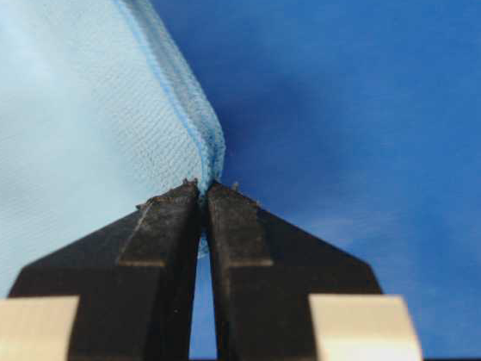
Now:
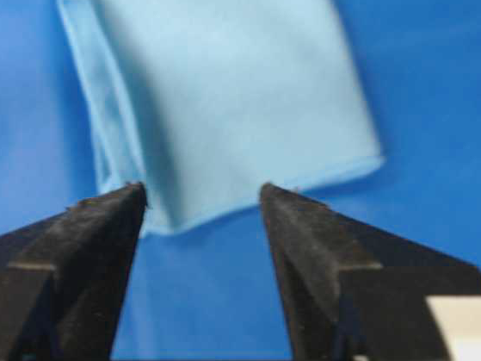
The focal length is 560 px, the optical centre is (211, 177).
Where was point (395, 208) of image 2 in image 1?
out of view
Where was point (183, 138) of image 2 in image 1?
out of view
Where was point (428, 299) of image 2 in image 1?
on the gripper
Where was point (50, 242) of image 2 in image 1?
on the gripper
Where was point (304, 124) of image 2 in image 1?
out of view
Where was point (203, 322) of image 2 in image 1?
out of view
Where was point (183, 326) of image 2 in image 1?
out of view
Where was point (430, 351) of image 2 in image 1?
on the gripper
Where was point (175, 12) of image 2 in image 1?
out of view
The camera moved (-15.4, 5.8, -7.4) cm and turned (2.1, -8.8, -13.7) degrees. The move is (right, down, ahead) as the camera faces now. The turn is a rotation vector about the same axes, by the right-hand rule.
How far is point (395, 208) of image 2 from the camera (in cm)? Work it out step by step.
Match in image 1: out of view, so can't triangulate
Depth by eye ≈ 29.5 cm
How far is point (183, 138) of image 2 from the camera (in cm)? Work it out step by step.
Match in image 1: out of view, so can't triangulate
Depth by eye ≈ 30.1 cm
